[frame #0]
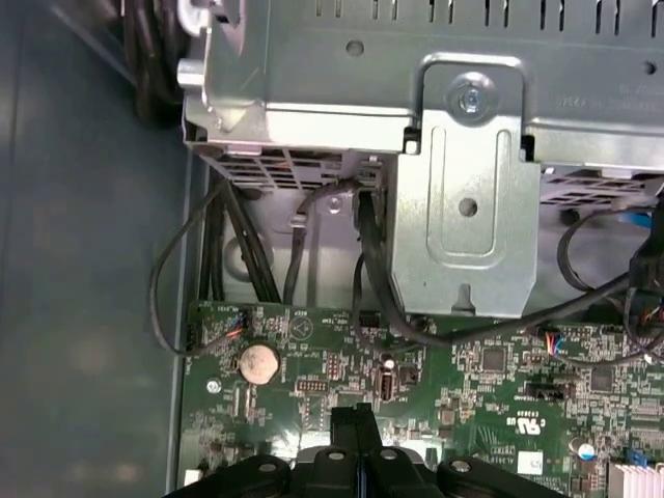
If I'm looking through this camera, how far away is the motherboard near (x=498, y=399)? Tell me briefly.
About 21.6 centimetres.
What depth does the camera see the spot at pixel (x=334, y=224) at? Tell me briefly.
Somewhere near 23.1 centimetres.
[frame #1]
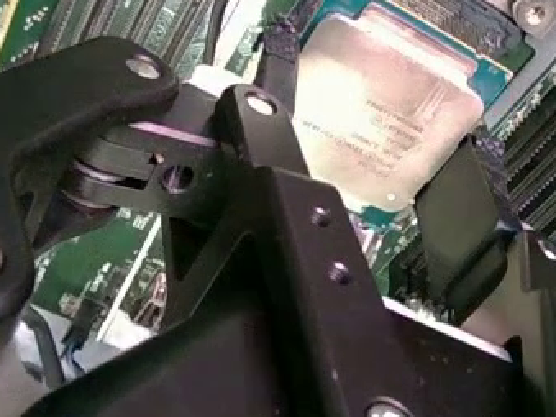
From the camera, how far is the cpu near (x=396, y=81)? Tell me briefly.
Roughly 13.8 centimetres from the viewpoint.
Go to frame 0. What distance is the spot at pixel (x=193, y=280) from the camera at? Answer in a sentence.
That's 22.4 centimetres.
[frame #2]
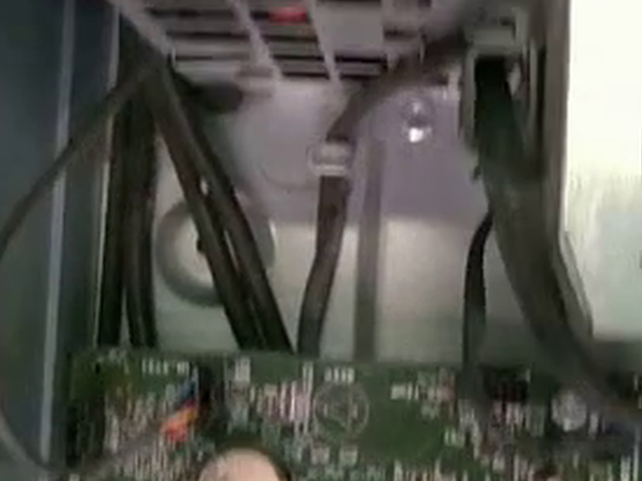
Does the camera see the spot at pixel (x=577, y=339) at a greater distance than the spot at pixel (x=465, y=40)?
no
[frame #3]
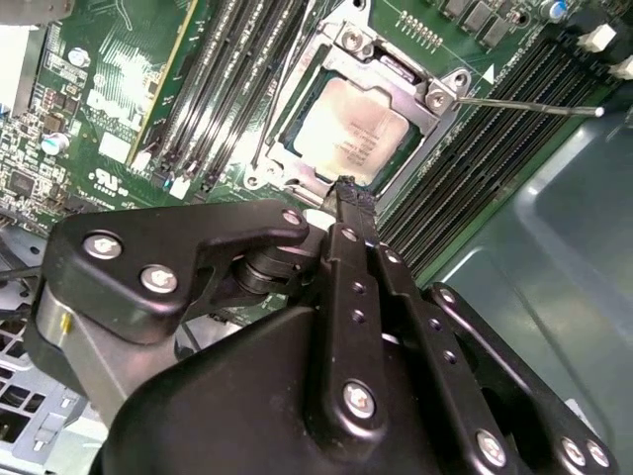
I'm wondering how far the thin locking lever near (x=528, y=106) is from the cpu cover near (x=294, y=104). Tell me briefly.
Straight line: 9.5 centimetres.
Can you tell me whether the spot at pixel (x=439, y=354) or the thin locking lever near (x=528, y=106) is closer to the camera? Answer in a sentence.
The spot at pixel (x=439, y=354) is in front.
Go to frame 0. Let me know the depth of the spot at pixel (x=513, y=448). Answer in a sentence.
It's roughly 21.5 centimetres from the lens.
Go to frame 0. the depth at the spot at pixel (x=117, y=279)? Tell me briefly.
Looks like 14.8 centimetres.
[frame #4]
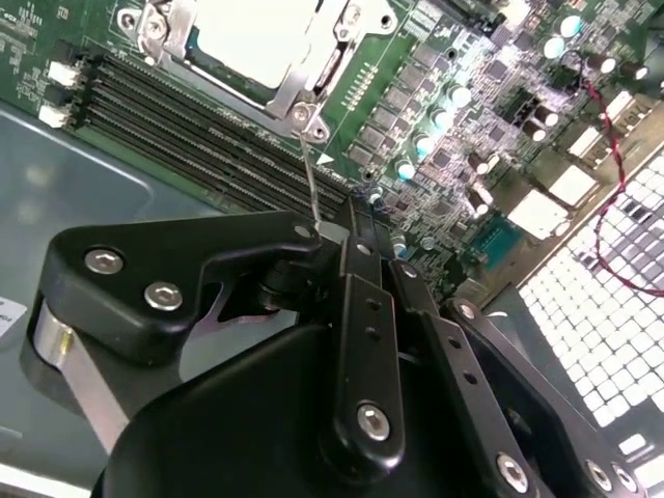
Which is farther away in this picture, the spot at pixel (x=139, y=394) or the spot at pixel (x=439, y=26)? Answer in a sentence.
The spot at pixel (x=439, y=26) is deeper.
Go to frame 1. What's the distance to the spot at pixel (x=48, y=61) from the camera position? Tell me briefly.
About 9.5 centimetres.
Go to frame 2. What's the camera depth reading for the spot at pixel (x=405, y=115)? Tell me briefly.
About 21.8 centimetres from the camera.
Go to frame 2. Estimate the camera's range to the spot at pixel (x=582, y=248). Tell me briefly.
About 12.1 centimetres.
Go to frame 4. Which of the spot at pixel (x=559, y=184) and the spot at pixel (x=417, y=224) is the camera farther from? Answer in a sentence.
The spot at pixel (x=417, y=224) is the more distant one.
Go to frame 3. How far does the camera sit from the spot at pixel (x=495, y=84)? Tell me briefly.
Roughly 17.6 centimetres from the viewpoint.
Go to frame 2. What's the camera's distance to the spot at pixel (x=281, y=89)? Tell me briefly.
22.2 centimetres or so.
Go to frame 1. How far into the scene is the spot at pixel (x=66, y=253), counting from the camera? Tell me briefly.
Roughly 22.2 centimetres.
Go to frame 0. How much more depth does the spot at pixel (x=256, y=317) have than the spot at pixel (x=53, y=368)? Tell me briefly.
Looks like 10.3 centimetres.
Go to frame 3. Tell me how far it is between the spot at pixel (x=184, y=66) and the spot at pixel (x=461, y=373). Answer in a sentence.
That's roughly 15.1 centimetres.
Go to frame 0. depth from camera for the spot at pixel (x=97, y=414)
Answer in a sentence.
It's about 14.0 centimetres away.
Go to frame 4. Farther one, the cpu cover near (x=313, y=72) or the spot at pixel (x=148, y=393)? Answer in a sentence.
The cpu cover near (x=313, y=72) is further.
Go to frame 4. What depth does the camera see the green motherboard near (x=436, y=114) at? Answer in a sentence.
It's about 18.6 centimetres away.
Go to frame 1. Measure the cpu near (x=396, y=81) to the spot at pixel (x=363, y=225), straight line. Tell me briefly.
Looks like 4.3 centimetres.
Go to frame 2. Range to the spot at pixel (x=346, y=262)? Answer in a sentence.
It's about 22.1 centimetres away.
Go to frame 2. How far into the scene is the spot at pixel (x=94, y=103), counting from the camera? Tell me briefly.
21.3 centimetres, roughly.
